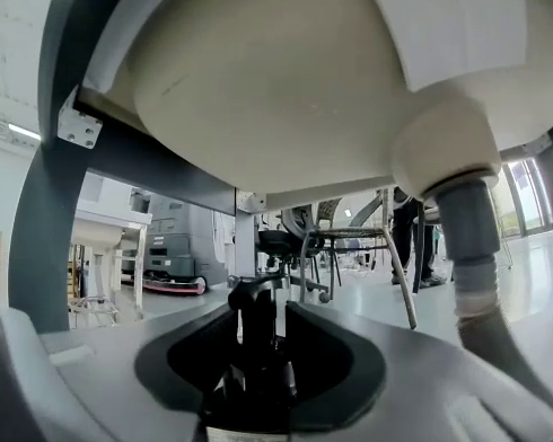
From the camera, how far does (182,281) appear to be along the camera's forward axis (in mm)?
1071

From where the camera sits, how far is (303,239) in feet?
3.102

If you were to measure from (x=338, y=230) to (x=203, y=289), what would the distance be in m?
1.000

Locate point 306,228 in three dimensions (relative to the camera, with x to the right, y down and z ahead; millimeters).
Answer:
(181, 44, 1027)

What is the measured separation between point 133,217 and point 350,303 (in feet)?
4.048

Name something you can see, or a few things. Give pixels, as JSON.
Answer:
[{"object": "dark bottle", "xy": [249, 385]}, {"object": "pale sink basin", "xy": [278, 59]}]

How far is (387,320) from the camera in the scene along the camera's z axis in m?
0.585

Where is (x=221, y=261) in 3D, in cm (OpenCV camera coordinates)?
(-51.2, 38.0, 153.1)

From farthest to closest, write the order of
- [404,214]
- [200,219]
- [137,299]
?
[200,219] → [404,214] → [137,299]

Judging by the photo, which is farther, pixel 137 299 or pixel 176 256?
pixel 176 256

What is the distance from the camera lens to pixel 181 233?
1.147 m

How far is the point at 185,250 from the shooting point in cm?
111.7

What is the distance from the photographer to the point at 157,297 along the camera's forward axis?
0.930m

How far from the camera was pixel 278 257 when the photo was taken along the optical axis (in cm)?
115.3

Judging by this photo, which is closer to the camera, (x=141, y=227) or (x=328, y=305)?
(x=141, y=227)

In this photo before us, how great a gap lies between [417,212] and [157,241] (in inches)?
70.87

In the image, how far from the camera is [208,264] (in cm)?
128.3

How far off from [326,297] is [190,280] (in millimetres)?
930
